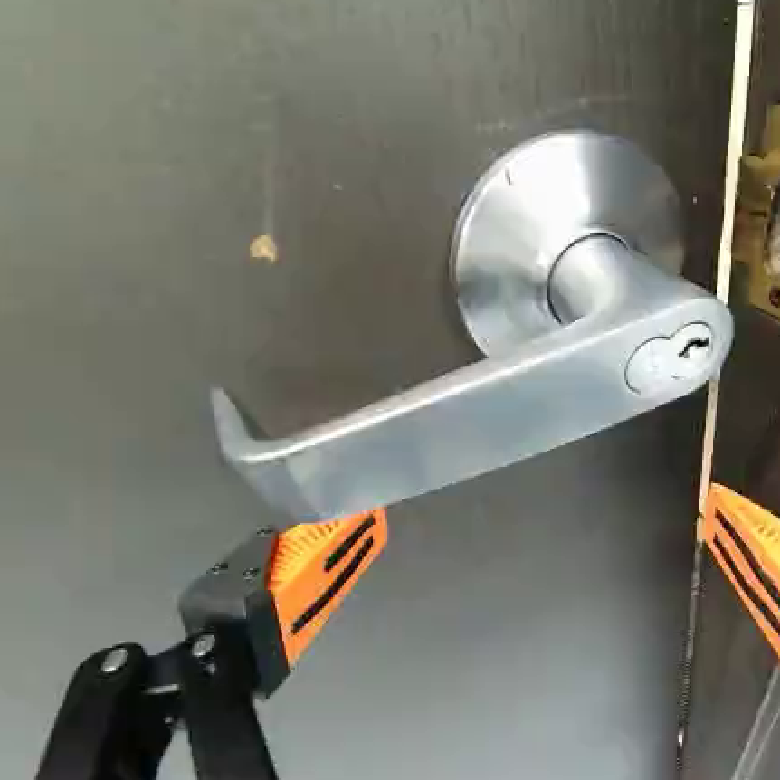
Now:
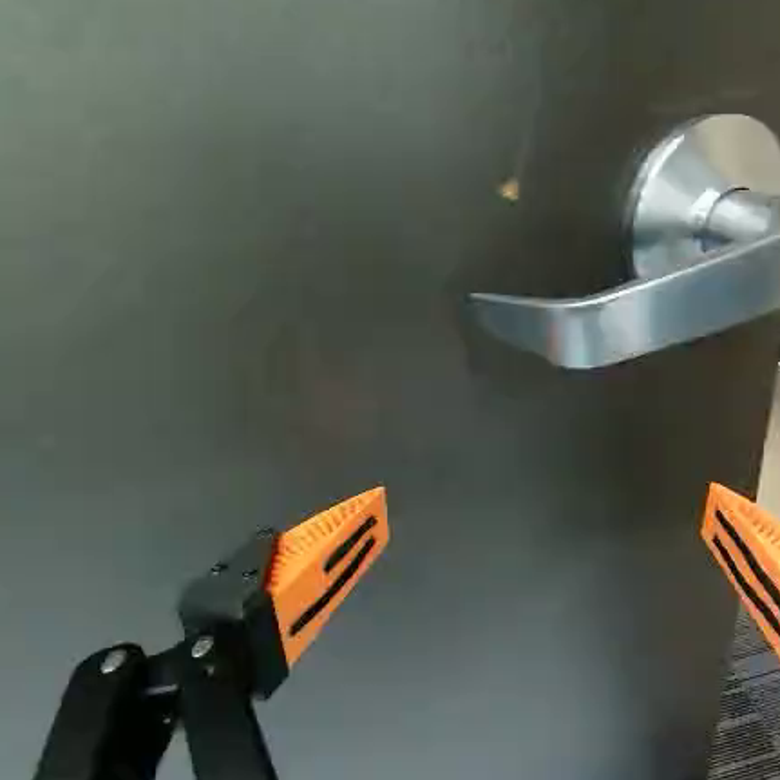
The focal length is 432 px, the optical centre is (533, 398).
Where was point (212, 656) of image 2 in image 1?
on the gripper
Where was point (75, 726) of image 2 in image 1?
on the gripper
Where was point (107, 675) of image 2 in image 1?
on the gripper
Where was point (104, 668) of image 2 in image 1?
on the gripper
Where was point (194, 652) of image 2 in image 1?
on the gripper
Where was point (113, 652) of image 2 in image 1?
on the gripper
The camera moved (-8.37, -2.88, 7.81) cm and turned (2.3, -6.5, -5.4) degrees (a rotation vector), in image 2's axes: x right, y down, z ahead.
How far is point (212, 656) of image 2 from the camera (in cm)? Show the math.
Same point in image 1: it moves with the camera, so can't triangulate
Depth by eye ≈ 10.0 cm
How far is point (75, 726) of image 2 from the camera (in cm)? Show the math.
Same point in image 1: it moves with the camera, so can't triangulate
Depth by eye ≈ 8.4 cm
